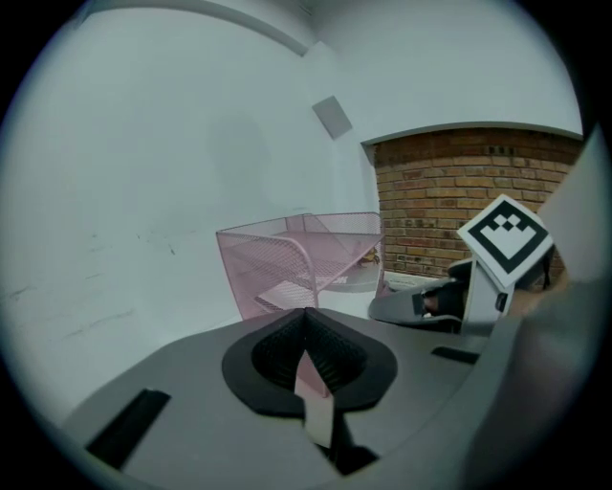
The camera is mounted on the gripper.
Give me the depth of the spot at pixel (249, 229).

15.6 in

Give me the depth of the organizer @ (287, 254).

5.4 in

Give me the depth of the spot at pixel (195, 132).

11.4 in

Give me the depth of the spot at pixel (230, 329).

2.8 in

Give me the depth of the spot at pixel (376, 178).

32.5 in

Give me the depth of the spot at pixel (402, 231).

31.3 in

